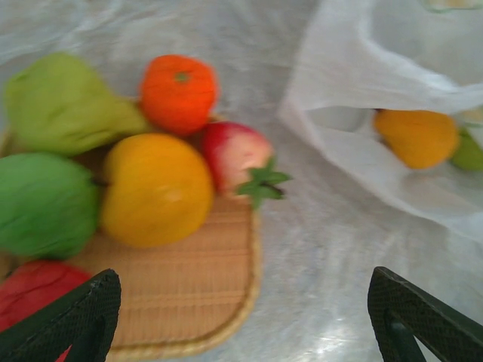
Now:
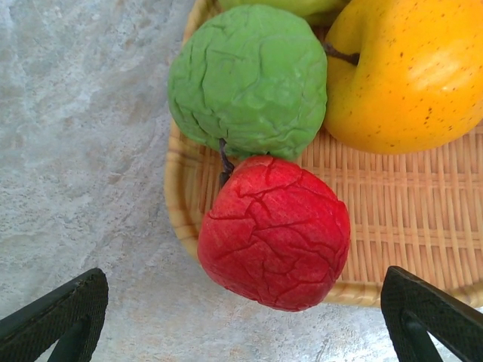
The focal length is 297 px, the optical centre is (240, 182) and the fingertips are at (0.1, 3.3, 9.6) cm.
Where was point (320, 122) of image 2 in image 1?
[90, 229]
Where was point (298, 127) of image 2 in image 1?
[66, 238]
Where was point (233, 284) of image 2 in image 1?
out of view
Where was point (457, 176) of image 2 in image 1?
[210, 253]
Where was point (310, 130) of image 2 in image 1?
[79, 237]
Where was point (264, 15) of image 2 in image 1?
[28, 169]
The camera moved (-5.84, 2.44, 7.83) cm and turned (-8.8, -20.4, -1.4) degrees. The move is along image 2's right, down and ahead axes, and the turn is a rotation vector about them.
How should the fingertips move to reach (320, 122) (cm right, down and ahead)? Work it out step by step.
In image 1: (90, 229)
Lens distortion: small
Corrected for the turn = (90, 229) rotated by (8.8, 20.4, 1.4) degrees = (207, 178)
Disparity in x = 207 − 320 = -113 px
Pixels from centre = 207 − 240 = -33 px
Depth = (focal length × move right − pixels from centre × move ahead) ÷ disparity = (297 × (-5.84) − (-33) × 7.83) ÷ (-113) = (-1734.48 − (-258.39)) ÷ (-113) = -1476.09 ÷ (-113) = 13.1 cm
Right of the camera = (x − centre x) × depth ÷ focal length = (320 − 240) × 13.1 ÷ 297 = 3.5 cm
Down from the camera = (y − centre y) × depth ÷ focal length = (122 − 182) × 13.1 ÷ 297 = -2.6 cm
Offset = (right, down, depth) − fingertips = (3.5, -2.6, 13.1) − (0.1, 3.3, 9.6) = (3.4, -5.9, 3.5) cm
Between the fingers? no
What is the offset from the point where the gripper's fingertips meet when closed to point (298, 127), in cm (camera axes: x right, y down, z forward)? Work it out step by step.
In image 1: (66, 238)
Lens distortion: small
Corrected for the turn = (66, 238) rotated by (8.8, 20.4, 1.4) degrees = (189, 185)
Disparity in x = 189 − 298 = -109 px
Pixels from centre = 189 − 240 = -51 px
Depth = (focal length × move right − pixels from centre × move ahead) ÷ disparity = (297 × (-5.84) − (-51) × 7.83) ÷ (-109) = (-1734.48 − (-399.33)) ÷ (-109) = -1335.15 ÷ (-109) = 12.2 cm
Right of the camera = (x − centre x) × depth ÷ focal length = (298 − 240) × 12.2 ÷ 297 = 2.4 cm
Down from the camera = (y − centre y) × depth ÷ focal length = (127 − 182) × 12.2 ÷ 297 = -2.3 cm
Offset = (right, down, depth) − fingertips = (2.4, -2.3, 12.2) − (0.1, 3.3, 9.6) = (2.3, -5.6, 2.6) cm
Between the fingers? no
